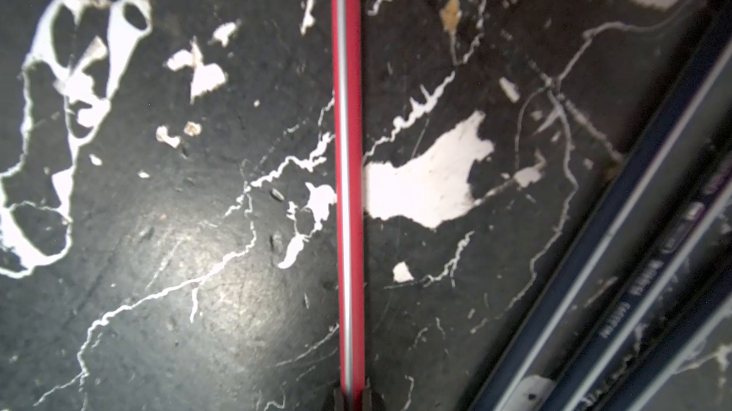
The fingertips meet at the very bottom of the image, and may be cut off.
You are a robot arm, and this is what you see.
Which way is the red pencil @ (349, 193) from the hand, and how far along each of the hand's axes? Reply in plain English.
=> 0.1 inches to the left, 2.4 inches up and 0.6 inches forward to reach the red pencil @ (349, 193).
